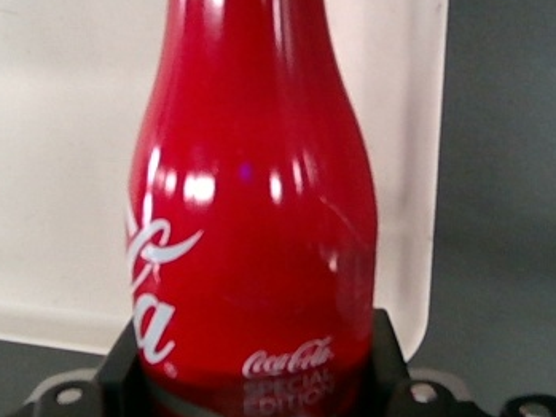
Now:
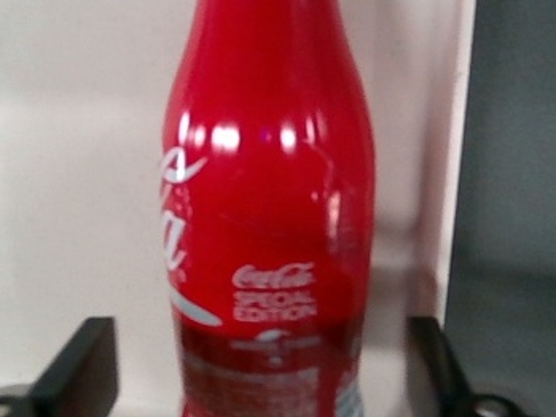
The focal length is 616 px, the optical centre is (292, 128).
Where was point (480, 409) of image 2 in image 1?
on the gripper
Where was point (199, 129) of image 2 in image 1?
moved
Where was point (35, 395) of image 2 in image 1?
on the gripper
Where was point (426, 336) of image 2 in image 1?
on the gripper
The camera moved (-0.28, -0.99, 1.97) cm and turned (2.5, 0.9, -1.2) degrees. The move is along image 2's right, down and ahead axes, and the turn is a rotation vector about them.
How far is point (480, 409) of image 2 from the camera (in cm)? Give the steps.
Match in image 1: it moves with the camera, so can't triangulate
Depth ≈ 10.0 cm
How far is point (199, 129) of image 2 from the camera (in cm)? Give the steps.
Match in image 1: it moved, so can't triangulate
Depth ≈ 13.0 cm
